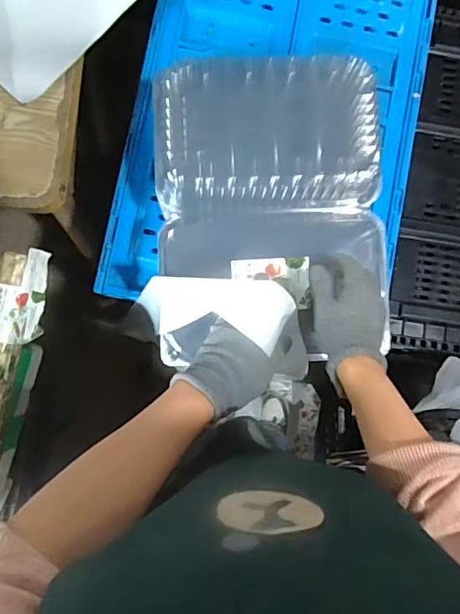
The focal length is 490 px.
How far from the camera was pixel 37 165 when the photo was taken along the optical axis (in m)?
0.607

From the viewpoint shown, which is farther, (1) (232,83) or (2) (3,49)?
(2) (3,49)

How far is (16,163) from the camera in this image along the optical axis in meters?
0.607

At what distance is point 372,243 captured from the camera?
0.585 metres

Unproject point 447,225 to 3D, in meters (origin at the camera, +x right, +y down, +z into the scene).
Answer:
(0.373, -0.140, 0.845)

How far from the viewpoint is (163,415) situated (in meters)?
0.442

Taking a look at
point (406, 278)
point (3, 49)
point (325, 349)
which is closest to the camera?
point (325, 349)

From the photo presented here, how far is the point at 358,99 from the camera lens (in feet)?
1.840

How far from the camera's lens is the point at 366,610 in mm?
198

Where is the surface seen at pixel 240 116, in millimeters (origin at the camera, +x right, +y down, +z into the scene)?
(12, -211, 548)

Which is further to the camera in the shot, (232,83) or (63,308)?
(63,308)

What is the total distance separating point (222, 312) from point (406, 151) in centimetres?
39.0

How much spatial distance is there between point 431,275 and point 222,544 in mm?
718

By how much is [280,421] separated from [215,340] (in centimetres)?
78.7

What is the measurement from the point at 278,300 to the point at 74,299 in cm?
86.6

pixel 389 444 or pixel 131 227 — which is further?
pixel 131 227

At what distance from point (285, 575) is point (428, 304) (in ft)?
2.289

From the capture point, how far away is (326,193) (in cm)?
57.2

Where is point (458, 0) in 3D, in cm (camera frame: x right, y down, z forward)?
(49.2, -65.9, 106.1)

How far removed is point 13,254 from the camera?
20.23 inches

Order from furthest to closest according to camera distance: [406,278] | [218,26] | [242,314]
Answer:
[406,278], [218,26], [242,314]

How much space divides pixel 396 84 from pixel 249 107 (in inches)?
11.68

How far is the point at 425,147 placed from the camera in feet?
2.829
